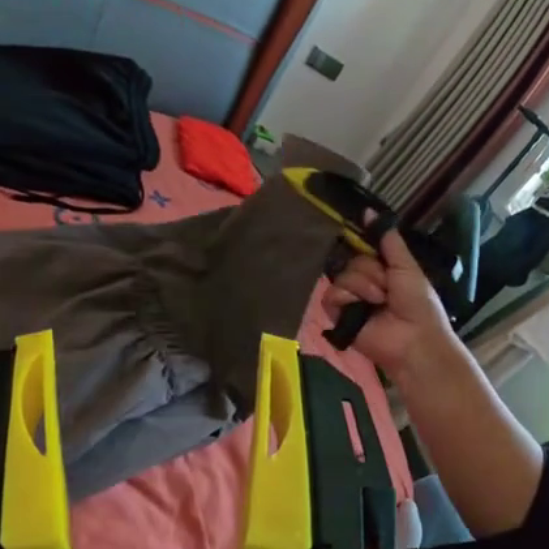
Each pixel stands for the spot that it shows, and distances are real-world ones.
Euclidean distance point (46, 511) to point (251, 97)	1259 mm
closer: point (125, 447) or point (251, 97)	Point (125, 447)
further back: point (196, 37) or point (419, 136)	Point (419, 136)
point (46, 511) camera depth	50 mm
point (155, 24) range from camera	842 mm
